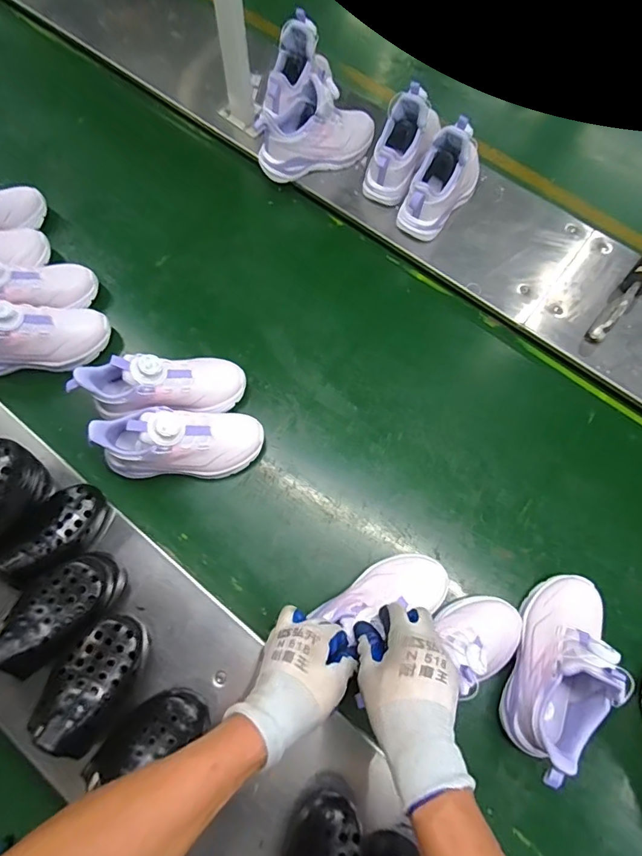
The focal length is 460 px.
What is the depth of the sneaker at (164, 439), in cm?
58.2
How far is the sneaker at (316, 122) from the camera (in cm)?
75.3
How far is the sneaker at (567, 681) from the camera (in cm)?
49.7
